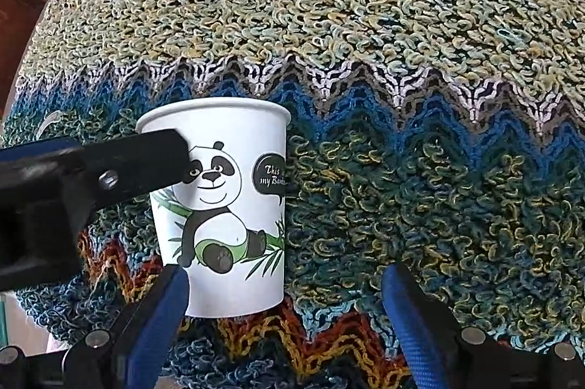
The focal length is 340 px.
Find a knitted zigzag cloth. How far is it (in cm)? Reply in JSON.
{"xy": [478, 75], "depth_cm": 15.8}
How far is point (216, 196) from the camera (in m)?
0.125
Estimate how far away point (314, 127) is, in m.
0.184
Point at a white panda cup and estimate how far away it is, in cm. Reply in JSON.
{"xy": [218, 222], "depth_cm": 12.6}
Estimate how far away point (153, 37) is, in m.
0.232
